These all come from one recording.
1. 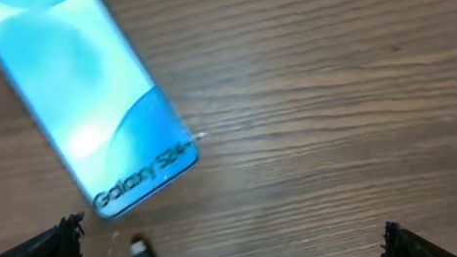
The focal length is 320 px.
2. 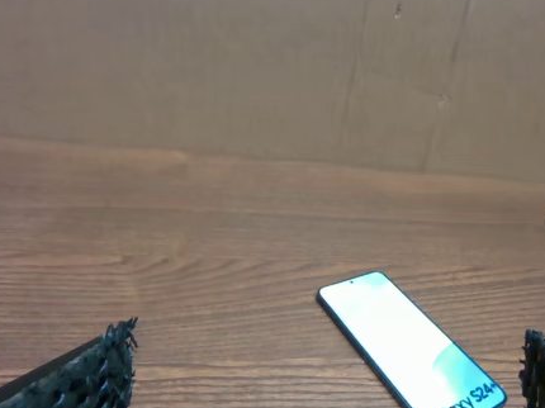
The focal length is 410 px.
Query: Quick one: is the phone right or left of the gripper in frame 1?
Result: Left
